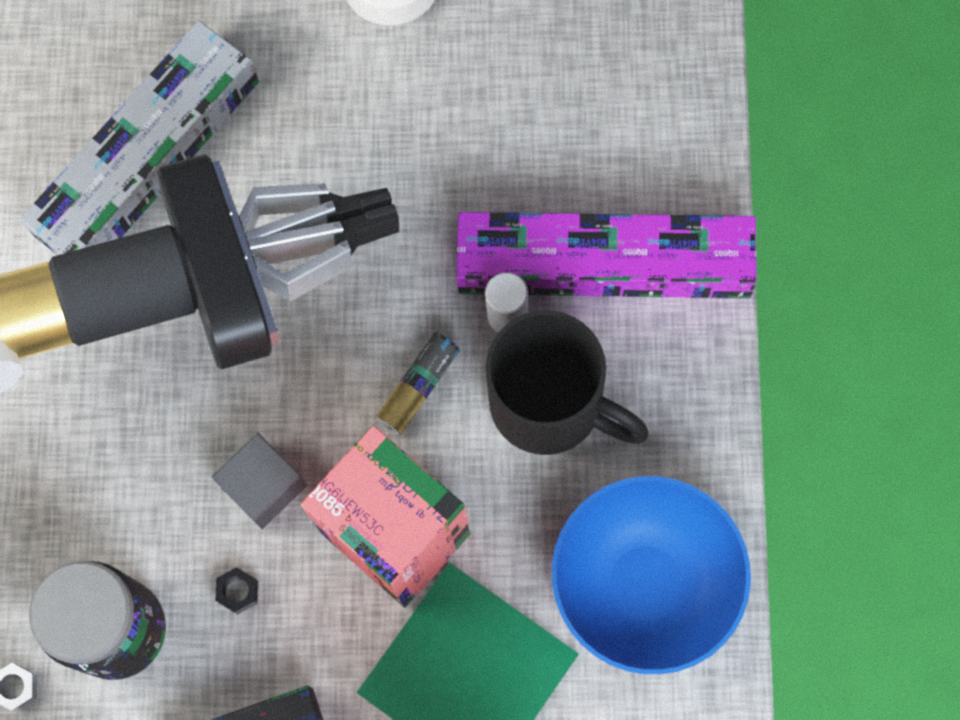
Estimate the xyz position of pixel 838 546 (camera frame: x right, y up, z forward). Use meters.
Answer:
(0.413, -0.215, 2.100)

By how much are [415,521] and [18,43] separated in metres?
0.482

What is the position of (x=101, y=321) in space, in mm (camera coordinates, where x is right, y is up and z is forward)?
(-226, 23, 1089)

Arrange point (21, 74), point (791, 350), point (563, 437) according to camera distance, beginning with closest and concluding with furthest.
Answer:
point (563, 437) → point (21, 74) → point (791, 350)

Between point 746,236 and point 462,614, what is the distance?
1.018ft

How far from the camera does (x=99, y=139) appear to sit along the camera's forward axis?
1230 millimetres

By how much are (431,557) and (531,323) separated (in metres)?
0.162

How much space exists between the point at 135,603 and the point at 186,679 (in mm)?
97

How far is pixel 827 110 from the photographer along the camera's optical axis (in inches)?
87.93

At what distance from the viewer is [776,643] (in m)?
2.074

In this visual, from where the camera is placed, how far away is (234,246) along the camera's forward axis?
3.600 ft

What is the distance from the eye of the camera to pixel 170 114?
1.233 meters

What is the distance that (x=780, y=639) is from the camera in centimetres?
207.5

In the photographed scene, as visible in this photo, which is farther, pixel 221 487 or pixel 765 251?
pixel 765 251

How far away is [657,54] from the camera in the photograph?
127.7 centimetres

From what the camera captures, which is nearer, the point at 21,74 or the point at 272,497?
the point at 272,497

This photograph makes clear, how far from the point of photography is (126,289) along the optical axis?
108.6 cm

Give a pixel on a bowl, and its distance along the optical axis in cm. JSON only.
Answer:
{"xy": [651, 575], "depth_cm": 118.2}

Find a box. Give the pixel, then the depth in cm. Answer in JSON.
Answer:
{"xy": [143, 143], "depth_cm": 122.8}
